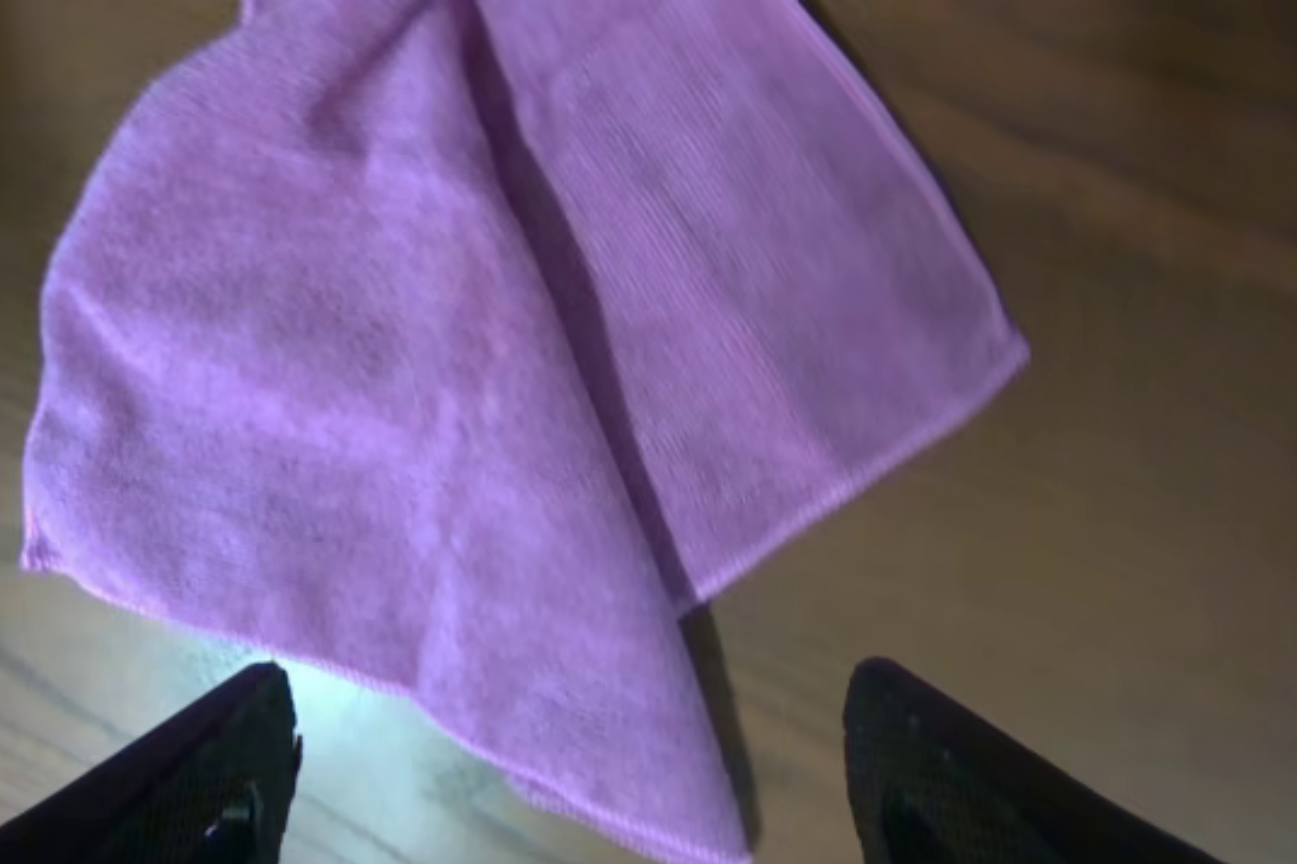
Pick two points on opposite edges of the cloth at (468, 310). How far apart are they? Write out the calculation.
Actual size: about 23.2 cm
Edge pixels: (113, 145), (854, 490)
Size in the image = sqrt((854 - 113)^2 + (490 - 145)^2) = 817 px
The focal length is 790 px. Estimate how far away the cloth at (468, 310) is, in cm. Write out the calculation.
Depth = focal length * actual size / size in the image = 790 * 23.2 / 817 = 22.4 cm
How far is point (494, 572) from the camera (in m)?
0.230
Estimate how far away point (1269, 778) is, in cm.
23.0
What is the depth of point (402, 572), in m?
0.249
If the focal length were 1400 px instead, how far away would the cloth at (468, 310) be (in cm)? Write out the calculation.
Depth = focal length * actual size / size in the image = 1400 * 23.2 / 817 = 39.8 cm
